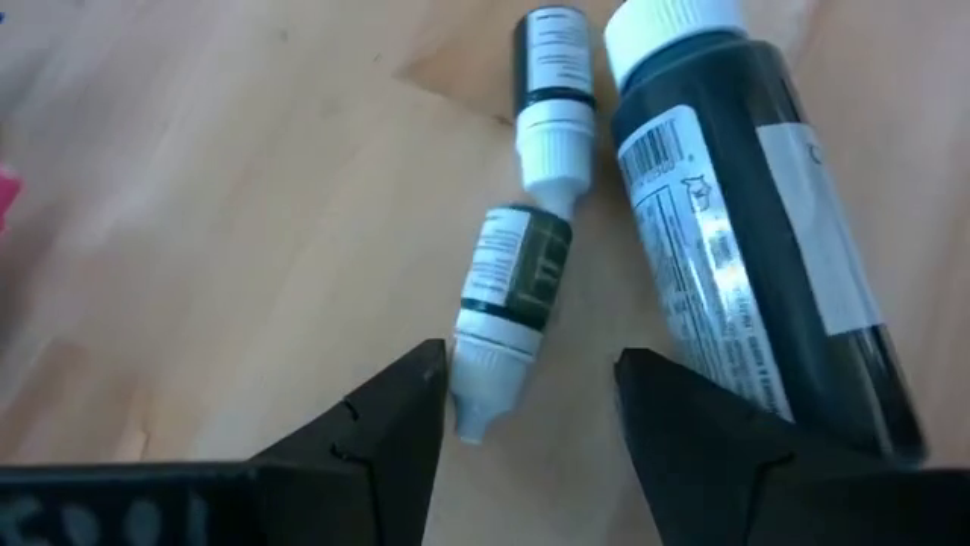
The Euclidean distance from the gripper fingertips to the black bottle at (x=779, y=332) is 51 millimetres.
